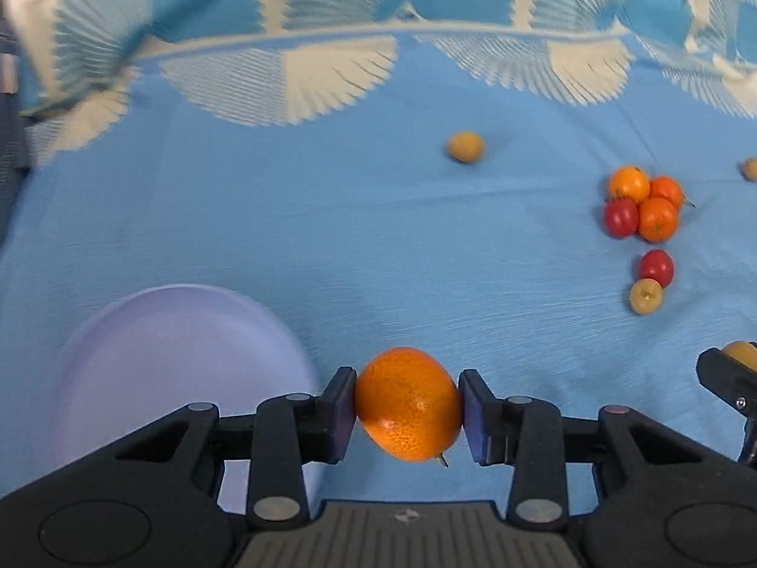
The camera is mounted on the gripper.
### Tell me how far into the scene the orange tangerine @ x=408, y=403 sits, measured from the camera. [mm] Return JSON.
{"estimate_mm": 123}

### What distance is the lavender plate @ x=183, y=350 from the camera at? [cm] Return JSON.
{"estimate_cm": 25.8}

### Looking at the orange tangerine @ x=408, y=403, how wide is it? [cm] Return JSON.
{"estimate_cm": 3.0}

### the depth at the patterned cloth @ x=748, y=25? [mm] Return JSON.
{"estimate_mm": 524}

